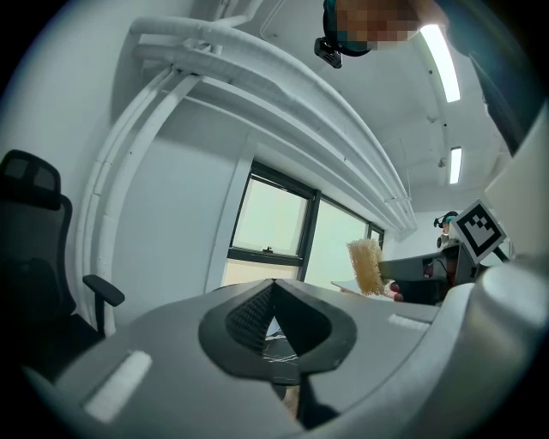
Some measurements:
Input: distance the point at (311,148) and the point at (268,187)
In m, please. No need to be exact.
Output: 0.6 m
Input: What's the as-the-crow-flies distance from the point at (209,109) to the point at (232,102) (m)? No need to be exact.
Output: 0.2 m
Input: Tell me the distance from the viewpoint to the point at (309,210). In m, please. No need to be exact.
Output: 1.6 m
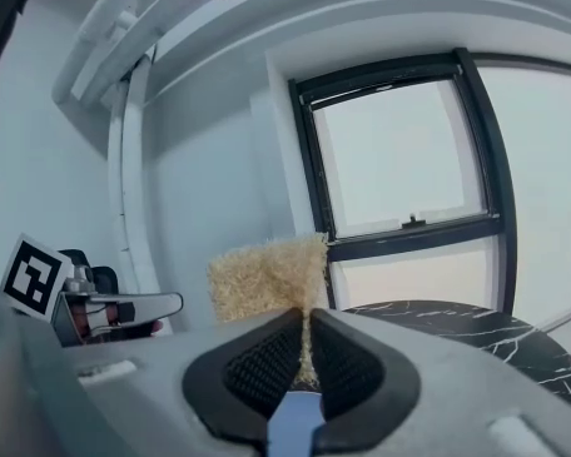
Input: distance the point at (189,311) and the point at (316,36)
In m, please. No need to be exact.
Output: 1.4 m
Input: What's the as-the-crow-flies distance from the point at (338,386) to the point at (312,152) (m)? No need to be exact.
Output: 0.9 m
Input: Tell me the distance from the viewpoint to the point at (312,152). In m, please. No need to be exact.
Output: 0.9 m
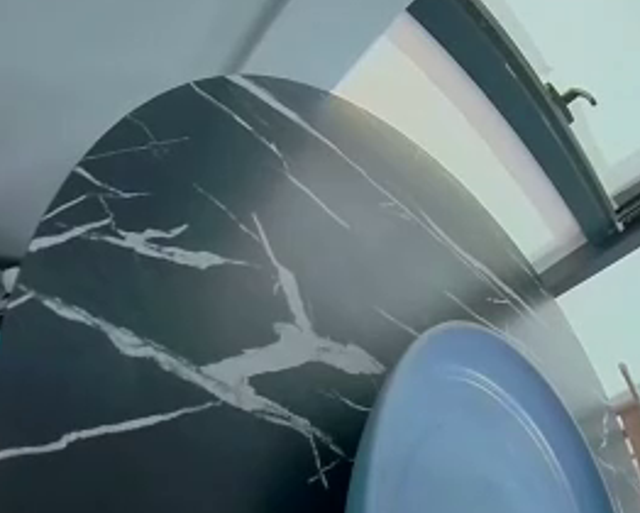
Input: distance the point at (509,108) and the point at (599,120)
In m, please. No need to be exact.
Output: 0.3 m
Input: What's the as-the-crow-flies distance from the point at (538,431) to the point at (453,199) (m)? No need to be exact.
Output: 0.4 m
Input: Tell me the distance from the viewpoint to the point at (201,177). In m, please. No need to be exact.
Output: 0.2 m
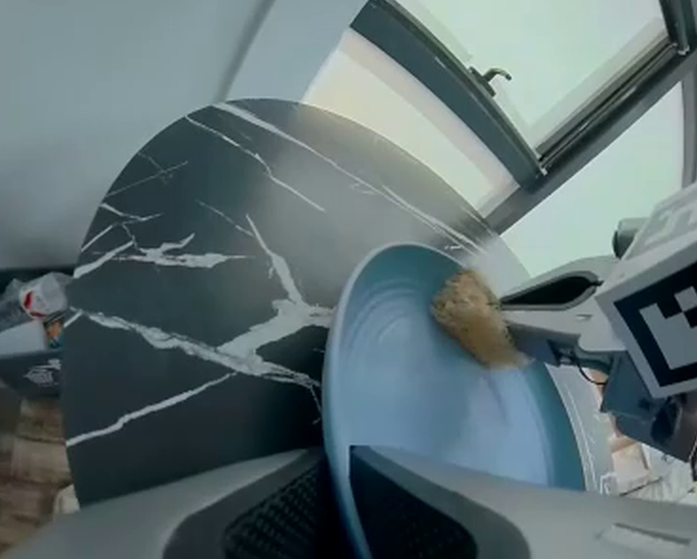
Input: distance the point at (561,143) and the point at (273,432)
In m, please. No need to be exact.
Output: 1.2 m
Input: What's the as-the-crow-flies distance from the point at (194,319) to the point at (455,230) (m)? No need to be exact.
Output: 0.4 m
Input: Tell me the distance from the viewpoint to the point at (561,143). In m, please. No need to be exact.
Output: 0.9 m
